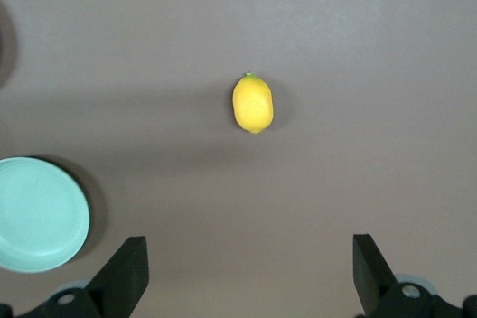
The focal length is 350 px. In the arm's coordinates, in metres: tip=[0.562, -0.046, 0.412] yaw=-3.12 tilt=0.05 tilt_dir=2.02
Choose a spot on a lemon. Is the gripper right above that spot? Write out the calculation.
Lemon: at (253, 103)
Spot straight below the gripper: (259, 114)
Gap right in the picture ~ -0.009 m
Gap up in the picture ~ 0.015 m
Picture right, in the arm's axes = (cos(yaw), sin(yaw)) = (cos(-3.12), sin(-3.12)) = (-1.000, -0.022)
Picture up, in the arm's axes = (-sin(yaw), cos(yaw)) = (0.022, -1.000)
Move = gap right * picture right + gap up * picture up = -0.009 * (-1.000, -0.022) + 0.015 * (0.022, -1.000) = (0.009, -0.015) m
Target = tip + move = (0.562, -0.046) + (0.009, -0.015) = (0.571, -0.061) m
Distance to move = sqrt(0.009**2 + (-0.015)**2) = 0.017 m
Lined up (within 0.02 m)? 0.017 < 0.02, so yes
